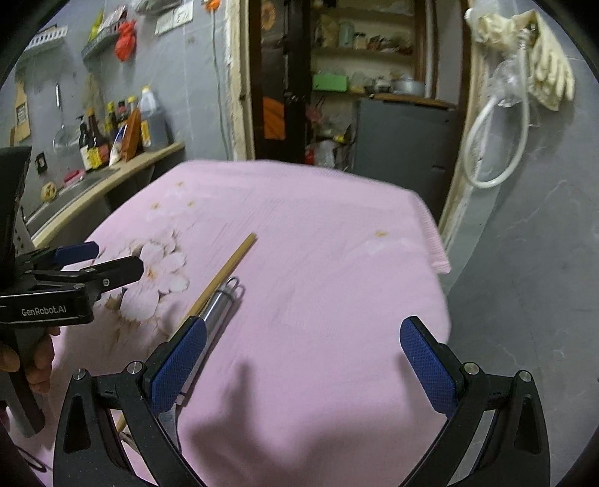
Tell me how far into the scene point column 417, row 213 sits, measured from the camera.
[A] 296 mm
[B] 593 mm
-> A
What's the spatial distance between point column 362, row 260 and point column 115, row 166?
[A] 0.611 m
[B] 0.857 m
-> B
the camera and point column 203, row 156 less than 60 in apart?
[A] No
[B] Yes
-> B
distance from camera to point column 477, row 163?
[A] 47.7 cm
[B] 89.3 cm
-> A
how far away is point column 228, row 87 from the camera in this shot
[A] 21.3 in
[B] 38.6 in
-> A
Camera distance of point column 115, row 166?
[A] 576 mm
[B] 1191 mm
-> A
